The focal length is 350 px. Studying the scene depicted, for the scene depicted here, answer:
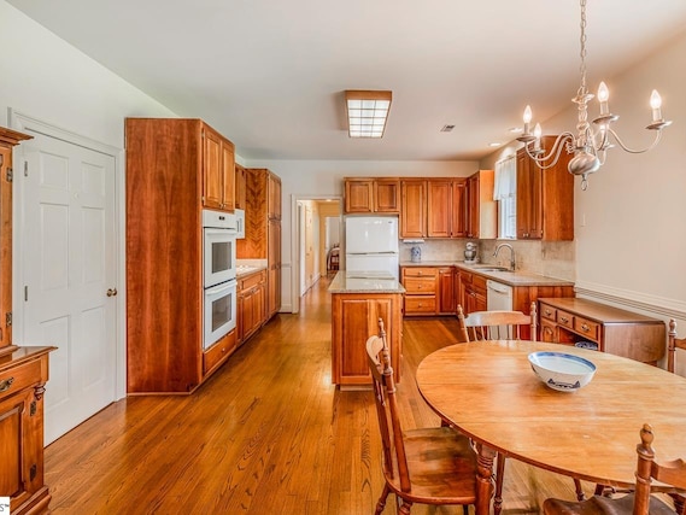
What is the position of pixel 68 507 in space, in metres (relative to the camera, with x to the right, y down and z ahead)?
(-1.38, 1.25, 1.77)

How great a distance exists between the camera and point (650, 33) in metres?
2.36

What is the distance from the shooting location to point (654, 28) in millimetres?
2303

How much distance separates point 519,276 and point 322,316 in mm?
3172

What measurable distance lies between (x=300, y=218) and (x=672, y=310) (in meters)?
5.49

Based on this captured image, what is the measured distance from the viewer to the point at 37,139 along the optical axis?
7.32ft

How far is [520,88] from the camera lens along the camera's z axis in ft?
10.7

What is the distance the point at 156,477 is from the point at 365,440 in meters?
1.26

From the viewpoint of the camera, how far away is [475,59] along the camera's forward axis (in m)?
2.71

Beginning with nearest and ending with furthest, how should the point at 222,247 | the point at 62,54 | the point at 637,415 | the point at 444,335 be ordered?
the point at 637,415 < the point at 62,54 < the point at 222,247 < the point at 444,335

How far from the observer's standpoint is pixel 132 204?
2.98 metres

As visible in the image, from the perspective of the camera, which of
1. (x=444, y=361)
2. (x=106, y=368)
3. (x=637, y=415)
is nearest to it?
(x=637, y=415)

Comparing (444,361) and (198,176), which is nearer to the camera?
(444,361)

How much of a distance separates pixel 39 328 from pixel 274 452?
1.69 m

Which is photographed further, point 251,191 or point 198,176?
point 251,191

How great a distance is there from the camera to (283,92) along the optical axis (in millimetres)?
3286

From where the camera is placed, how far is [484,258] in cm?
621

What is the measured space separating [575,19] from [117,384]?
423 centimetres

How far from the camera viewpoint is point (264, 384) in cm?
329

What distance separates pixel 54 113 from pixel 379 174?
469cm

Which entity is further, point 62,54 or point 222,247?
point 222,247

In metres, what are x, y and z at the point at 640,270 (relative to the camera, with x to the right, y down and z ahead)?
(2.30, 0.10, 2.76)

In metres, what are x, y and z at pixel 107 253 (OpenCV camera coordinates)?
(-1.90, -0.03, 2.84)
